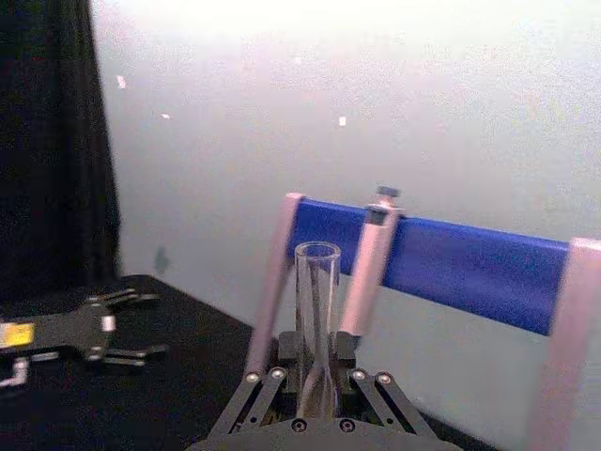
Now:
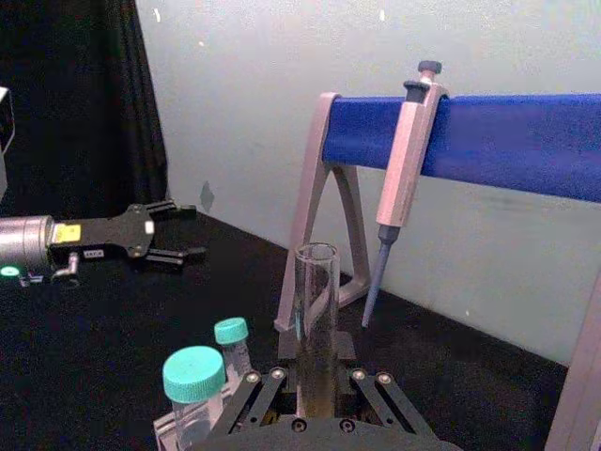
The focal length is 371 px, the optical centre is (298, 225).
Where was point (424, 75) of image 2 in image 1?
[383, 198]
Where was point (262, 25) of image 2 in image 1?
[229, 111]
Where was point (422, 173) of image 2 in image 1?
[382, 284]
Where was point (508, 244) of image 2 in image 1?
[454, 336]
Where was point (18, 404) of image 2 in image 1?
out of view
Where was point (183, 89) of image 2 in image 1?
[143, 155]
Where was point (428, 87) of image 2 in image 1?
[388, 212]
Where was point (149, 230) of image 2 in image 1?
[107, 327]
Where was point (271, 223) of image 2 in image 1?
[229, 294]
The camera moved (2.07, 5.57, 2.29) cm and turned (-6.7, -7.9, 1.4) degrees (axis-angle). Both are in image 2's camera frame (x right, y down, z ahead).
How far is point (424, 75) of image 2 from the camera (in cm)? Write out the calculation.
Match in image 1: (383, 198)
Lens distortion: small
Corrected for the turn = (383, 198) rotated by (6.7, 7.9, -1.4) degrees = (440, 149)
Shift in y = 149 - 75 = 74 px
Pixels from centre = 149 - 225 = -76 px
Depth = (focal length * move down - pixels from centre * move ahead) / shift = (371 * 5.57 - (-76) * 2.29) / 74 = (2066.47 - (-174.04)) / 74 = 2240.51 / 74 = 30.3 cm
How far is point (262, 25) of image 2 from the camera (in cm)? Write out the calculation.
Match in image 1: (229, 111)
Lens distortion: small
Corrected for the turn = (229, 111) rotated by (6.7, 7.9, -1.4) degrees = (276, 65)
Shift in y = 65 - 25 = 40 px
Pixels from centre = 65 - 225 = -160 px
Depth = (focal length * move down - pixels from centre * move ahead) / shift = (371 * 5.57 - (-160) * 2.29) / 40 = (2066.47 - (-366.4)) / 40 = 2432.87 / 40 = 60.8 cm
